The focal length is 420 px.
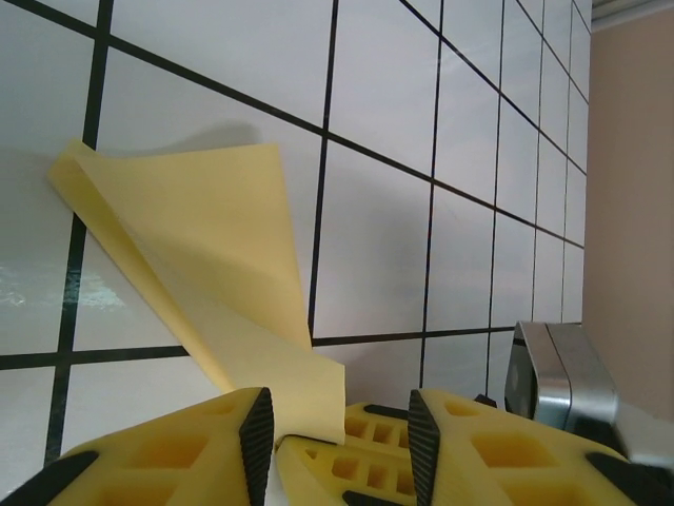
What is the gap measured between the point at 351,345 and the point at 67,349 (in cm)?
12.9

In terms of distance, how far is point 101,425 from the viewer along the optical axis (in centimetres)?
13.0

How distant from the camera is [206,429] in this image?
0.072m

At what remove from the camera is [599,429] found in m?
0.120

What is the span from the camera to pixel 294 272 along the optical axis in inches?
7.35

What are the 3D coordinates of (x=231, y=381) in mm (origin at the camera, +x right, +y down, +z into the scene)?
(-39, 48, 158)

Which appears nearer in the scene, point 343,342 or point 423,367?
point 343,342

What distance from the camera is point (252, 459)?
0.077 meters

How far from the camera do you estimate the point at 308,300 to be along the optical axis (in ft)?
0.633

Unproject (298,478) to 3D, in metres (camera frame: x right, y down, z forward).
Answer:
(-0.014, 0.087, 0.161)

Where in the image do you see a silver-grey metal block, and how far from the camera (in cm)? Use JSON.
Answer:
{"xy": [552, 373], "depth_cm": 12.9}

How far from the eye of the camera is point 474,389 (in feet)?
1.042

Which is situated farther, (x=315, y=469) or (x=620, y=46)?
(x=620, y=46)

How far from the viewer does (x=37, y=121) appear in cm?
11.8

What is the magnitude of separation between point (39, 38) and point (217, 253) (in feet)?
0.273

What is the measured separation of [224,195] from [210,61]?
0.051m

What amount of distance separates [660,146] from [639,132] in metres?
0.034

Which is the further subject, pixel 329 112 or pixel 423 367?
pixel 423 367
